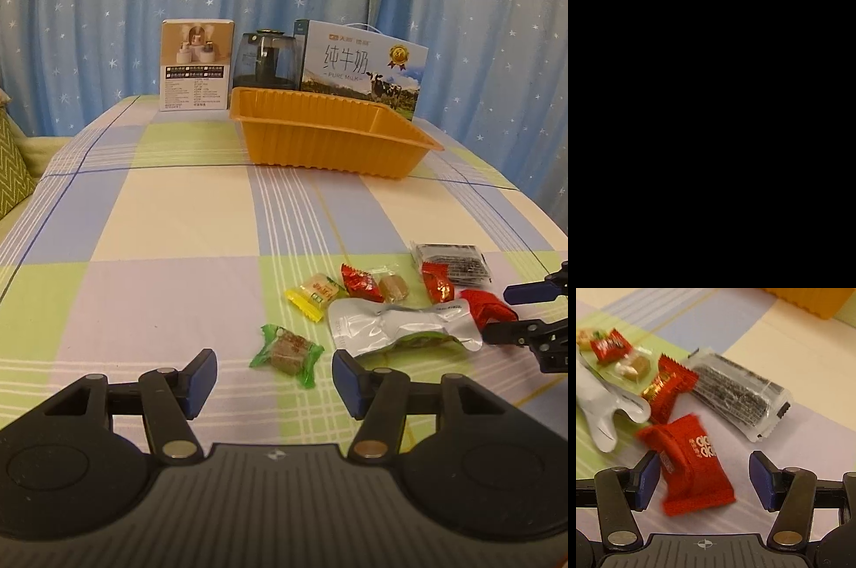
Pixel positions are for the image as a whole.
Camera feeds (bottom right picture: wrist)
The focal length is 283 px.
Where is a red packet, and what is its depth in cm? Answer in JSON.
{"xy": [692, 464], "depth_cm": 14.4}
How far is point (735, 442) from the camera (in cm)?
19.1
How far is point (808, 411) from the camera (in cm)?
21.7
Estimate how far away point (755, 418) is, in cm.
18.7
